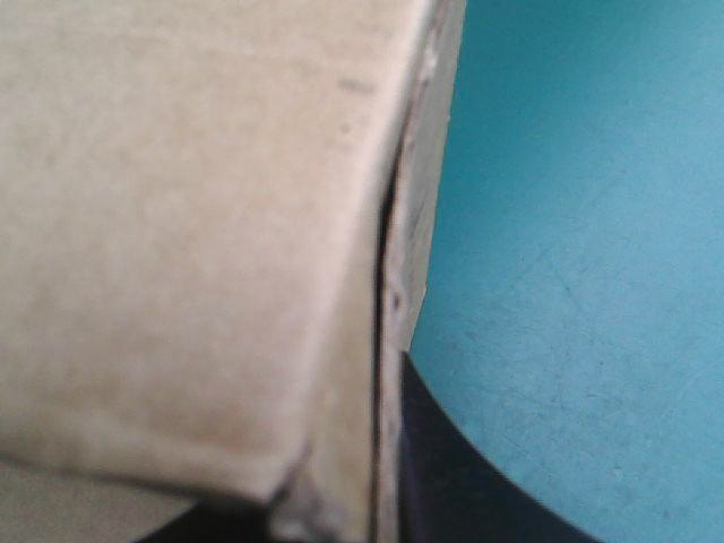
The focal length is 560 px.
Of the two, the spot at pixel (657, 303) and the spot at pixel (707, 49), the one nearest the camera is the spot at pixel (657, 303).
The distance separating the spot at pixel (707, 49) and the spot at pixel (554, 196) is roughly 10.7 centimeters.
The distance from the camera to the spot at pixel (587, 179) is 25.2 centimeters.
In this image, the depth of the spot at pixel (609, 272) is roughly 23.4 centimeters.
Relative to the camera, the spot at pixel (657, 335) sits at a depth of 22.2 centimeters.
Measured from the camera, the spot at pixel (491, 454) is 21.3 centimeters away.
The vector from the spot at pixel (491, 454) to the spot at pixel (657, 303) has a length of 9.0 centimeters.
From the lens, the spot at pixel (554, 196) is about 25.1 centimeters away.
